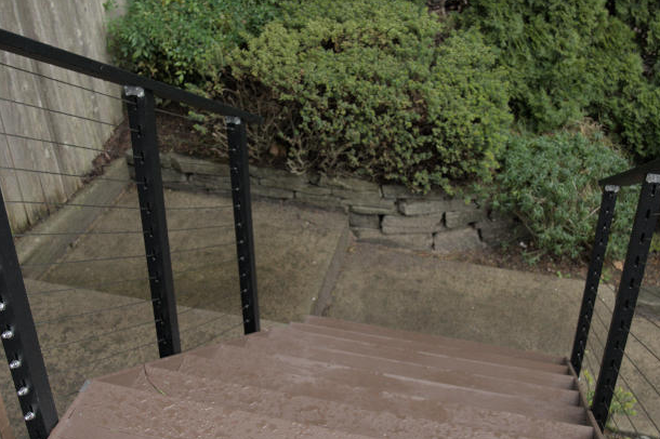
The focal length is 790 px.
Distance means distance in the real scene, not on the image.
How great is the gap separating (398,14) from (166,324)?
136 inches

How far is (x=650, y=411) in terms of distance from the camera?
3.90 m

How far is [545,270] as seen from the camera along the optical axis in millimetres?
5075

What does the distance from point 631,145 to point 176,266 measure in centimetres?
346

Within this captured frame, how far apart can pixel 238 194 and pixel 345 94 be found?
1.76 m

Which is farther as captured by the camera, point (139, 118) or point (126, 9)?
point (126, 9)

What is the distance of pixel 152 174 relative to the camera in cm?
238

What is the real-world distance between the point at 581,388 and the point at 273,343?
4.23 ft

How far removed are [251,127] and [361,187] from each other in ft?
2.61

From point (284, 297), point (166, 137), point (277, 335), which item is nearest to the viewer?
point (277, 335)

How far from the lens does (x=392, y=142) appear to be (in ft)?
15.9

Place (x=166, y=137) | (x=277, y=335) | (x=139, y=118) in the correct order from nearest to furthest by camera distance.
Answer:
(x=139, y=118), (x=277, y=335), (x=166, y=137)

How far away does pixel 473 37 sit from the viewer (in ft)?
18.2

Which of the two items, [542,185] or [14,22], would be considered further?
[542,185]

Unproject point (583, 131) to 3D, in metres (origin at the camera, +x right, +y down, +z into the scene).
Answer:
(1.86, -0.64, 5.74)

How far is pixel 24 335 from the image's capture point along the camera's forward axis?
1.80 meters

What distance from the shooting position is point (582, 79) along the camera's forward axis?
5.74 m

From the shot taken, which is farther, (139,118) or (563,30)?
(563,30)

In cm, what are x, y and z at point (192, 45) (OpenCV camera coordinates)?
(-84, -106, 498)

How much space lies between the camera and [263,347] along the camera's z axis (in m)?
3.17

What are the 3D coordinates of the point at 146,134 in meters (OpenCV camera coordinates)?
(-0.53, -0.24, 2.34)

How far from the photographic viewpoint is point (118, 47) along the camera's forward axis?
515 cm

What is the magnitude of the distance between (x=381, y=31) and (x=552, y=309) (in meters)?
2.09
